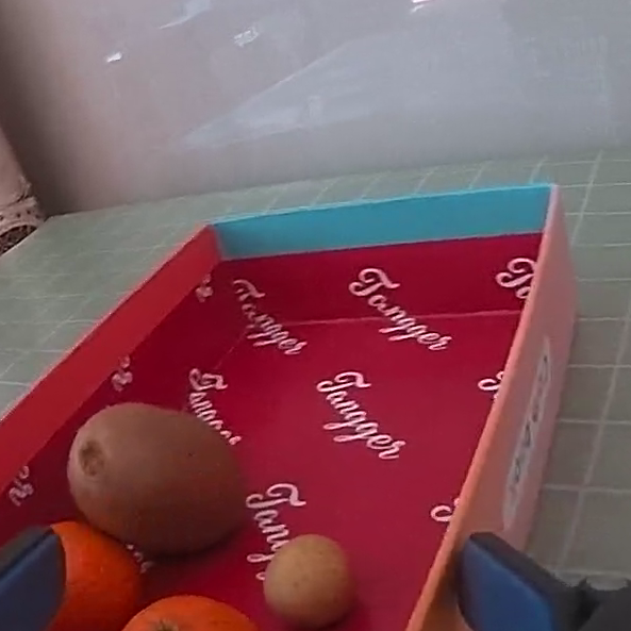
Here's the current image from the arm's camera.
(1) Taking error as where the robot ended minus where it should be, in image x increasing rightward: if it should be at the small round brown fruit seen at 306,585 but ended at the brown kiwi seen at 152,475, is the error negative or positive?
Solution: negative
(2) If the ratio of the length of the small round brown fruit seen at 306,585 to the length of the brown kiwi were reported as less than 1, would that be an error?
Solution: no
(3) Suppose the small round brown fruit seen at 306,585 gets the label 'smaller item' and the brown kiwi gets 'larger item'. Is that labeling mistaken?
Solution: no
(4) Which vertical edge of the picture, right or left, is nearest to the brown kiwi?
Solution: left
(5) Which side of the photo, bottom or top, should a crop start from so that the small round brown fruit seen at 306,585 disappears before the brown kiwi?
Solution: bottom
